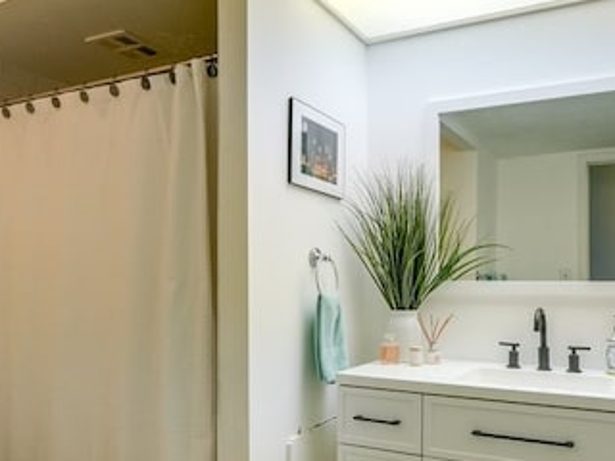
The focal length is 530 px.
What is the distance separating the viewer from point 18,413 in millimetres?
2203

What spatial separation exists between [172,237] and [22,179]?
848mm

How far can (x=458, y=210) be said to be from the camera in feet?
7.21

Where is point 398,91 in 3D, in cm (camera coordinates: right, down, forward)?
(41, -60, 238)

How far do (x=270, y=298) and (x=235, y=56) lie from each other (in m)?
0.77

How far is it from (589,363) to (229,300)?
1.33 m

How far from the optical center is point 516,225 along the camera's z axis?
2.08 metres

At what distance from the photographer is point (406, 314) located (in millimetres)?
2044

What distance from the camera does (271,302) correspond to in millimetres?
1787

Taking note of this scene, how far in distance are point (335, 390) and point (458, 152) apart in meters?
1.12

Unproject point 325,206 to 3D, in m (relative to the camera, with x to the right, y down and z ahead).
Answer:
(0.08, -0.08, 2.11)

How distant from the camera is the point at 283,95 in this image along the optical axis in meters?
1.92

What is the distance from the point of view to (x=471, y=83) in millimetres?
2225

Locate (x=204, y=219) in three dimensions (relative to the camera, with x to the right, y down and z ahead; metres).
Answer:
(-0.33, -0.02, 1.83)

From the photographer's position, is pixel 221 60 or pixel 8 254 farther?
pixel 8 254

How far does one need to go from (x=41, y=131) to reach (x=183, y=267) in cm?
91

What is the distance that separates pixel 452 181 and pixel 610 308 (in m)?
0.80

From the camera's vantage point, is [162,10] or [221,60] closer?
[221,60]

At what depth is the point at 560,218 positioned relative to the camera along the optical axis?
6.54ft

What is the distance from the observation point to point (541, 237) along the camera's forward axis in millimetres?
2026
